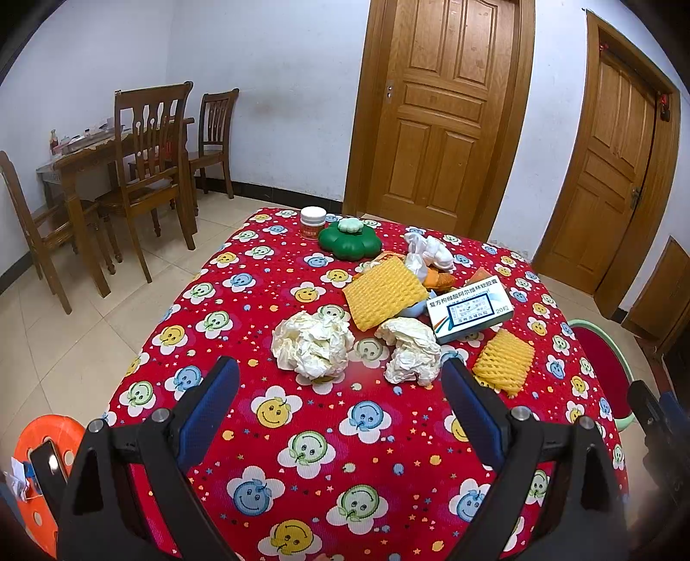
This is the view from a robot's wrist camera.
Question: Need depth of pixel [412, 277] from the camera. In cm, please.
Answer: 25.9 cm

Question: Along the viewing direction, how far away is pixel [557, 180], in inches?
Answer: 42.3 in

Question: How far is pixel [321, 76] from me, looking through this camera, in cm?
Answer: 128.1 cm

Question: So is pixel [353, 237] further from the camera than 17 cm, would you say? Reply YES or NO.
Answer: YES

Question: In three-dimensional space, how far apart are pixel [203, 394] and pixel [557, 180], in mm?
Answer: 1765 mm

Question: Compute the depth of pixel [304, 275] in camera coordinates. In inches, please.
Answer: 13.2 in

